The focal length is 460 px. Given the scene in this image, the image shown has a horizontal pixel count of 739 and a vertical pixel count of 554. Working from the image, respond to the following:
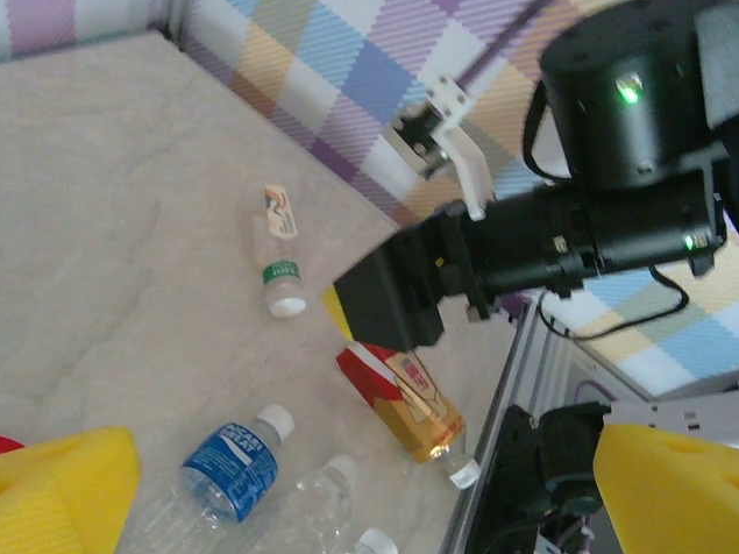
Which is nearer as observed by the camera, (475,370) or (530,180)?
(475,370)

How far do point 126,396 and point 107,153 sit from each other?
0.963ft

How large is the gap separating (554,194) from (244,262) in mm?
370

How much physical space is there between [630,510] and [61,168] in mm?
567

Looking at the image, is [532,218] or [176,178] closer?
[532,218]

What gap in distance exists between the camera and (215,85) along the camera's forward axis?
0.680m

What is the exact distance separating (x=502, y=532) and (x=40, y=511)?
1.597ft

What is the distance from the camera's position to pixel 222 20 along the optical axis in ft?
2.325

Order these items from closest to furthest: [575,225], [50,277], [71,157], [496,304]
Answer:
1. [575,225]
2. [496,304]
3. [50,277]
4. [71,157]

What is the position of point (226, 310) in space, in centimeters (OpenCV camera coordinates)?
(-14.9, 3.5, 47.4)

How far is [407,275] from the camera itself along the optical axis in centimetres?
23.9

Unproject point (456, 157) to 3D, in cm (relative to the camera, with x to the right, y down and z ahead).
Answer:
(4.7, -6.4, 24.6)

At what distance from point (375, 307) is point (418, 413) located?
0.774 feet

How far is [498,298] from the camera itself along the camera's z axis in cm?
26.1

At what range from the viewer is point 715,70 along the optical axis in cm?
17.1

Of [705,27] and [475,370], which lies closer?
[705,27]

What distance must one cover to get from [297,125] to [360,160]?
12.3cm

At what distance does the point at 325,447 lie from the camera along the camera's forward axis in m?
0.441

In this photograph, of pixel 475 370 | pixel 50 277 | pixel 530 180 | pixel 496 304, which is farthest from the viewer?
pixel 530 180

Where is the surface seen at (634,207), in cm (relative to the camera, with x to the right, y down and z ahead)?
(12.6, -3.3, 21.7)

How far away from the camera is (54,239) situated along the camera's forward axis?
430 mm

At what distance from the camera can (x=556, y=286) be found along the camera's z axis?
0.251 meters

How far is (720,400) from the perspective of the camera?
364 millimetres
